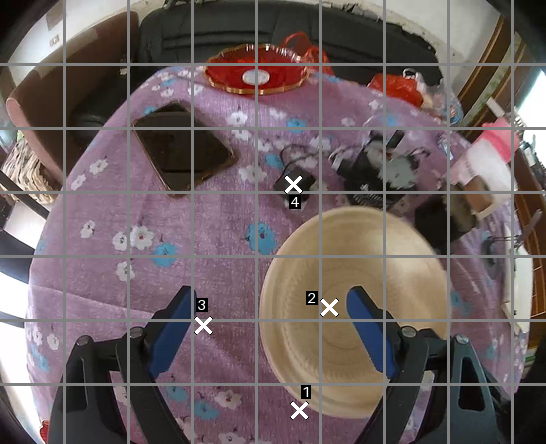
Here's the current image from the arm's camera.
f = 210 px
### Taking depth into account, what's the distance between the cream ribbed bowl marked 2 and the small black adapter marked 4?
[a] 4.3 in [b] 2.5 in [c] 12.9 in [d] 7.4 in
a

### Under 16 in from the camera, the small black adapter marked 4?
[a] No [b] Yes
b

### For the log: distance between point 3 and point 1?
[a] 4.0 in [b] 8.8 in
a

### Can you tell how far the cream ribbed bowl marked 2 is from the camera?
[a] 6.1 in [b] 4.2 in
a

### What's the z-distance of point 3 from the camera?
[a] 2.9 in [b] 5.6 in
b

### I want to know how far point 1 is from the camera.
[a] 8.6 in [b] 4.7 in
b

